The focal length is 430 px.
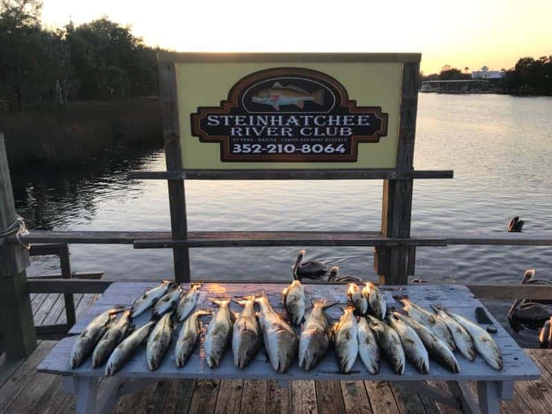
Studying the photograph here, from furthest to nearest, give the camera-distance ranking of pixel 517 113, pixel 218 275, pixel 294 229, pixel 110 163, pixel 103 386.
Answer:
1. pixel 517 113
2. pixel 110 163
3. pixel 294 229
4. pixel 218 275
5. pixel 103 386

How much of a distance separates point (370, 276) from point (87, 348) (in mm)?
15306

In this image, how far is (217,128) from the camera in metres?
5.38

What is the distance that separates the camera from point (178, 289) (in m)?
4.69

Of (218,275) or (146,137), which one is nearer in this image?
(218,275)

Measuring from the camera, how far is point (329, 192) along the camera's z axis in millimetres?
29297

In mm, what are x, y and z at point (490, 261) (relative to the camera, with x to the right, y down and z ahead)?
(9474, 2395, 19219)

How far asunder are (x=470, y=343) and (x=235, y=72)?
3828 millimetres

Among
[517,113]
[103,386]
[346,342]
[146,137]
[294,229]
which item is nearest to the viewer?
[346,342]

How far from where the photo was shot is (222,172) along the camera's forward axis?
546 cm

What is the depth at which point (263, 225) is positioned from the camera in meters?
22.8

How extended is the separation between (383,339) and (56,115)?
1704 inches

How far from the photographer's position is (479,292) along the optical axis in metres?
5.38

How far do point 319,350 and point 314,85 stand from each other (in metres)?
3.14

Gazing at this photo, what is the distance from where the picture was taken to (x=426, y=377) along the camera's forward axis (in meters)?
3.43

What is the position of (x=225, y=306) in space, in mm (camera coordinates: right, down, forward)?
(-501, 984, 4289)

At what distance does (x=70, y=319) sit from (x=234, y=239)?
590cm

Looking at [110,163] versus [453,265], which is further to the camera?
[110,163]

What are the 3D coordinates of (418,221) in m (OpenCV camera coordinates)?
(7.60, 0.79, 23.19)

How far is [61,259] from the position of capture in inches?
361

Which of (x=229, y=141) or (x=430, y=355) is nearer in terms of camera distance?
(x=430, y=355)

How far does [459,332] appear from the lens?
3832 millimetres

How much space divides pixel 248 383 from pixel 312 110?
3.33 m
